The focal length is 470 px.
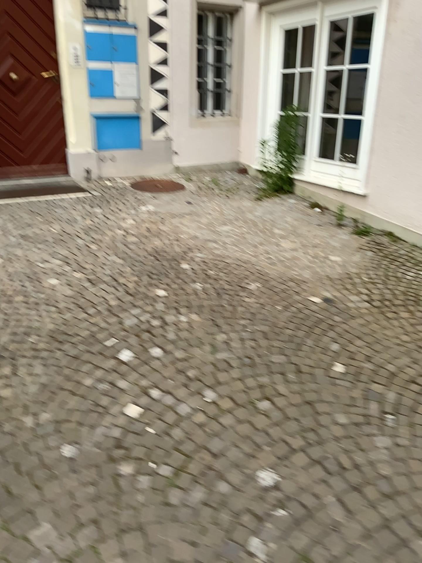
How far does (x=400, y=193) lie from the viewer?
4336 mm

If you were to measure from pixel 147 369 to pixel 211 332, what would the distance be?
0.51 m

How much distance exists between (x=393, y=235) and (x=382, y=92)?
1.31 metres

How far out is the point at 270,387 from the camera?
2.40 meters

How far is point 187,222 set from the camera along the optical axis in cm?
458

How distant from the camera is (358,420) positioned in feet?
7.23

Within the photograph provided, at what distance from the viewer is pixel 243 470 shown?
6.28 feet

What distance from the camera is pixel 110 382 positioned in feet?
7.82

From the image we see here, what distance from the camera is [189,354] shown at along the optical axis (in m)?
2.62

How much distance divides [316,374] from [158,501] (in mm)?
1119

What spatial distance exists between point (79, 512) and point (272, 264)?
2.49 m

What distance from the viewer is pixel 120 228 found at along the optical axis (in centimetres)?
430

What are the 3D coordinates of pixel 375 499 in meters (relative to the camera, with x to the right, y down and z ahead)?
(0.63, 0.84, 1.81)

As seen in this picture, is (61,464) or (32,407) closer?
(61,464)

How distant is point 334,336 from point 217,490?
4.45 feet

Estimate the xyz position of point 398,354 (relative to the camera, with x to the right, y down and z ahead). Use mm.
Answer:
(1079, 431, 2729)

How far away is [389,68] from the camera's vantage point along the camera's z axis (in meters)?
4.23

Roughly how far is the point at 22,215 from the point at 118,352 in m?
2.56

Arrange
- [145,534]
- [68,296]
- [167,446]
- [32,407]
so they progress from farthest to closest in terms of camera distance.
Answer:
1. [68,296]
2. [32,407]
3. [167,446]
4. [145,534]

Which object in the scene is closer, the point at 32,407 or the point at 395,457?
the point at 395,457

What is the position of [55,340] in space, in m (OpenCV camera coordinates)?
(-0.90, 0.35, 2.69)

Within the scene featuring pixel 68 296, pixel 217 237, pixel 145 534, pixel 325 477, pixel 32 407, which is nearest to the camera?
pixel 145 534

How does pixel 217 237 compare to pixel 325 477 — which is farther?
pixel 217 237
